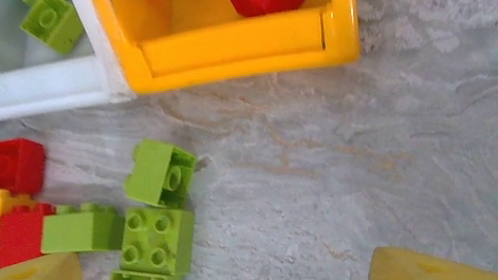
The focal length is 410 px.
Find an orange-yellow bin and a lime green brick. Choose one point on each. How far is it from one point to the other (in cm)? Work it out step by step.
Orange-yellow bin: pixel (173, 39), depth ≈ 20.7 cm
Lime green brick: pixel (160, 180), depth ≈ 20.4 cm
Gap in the image plane ≈ 7.0 cm
Depth gap = 20.7 - 20.4 = 0.3 cm
Straight-line distance = √(gap in the image plane² + depth gap²) = √(7.0² + 0.3²) = 7.0 cm
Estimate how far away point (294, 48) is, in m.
0.196
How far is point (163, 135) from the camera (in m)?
0.247
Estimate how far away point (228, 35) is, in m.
0.200
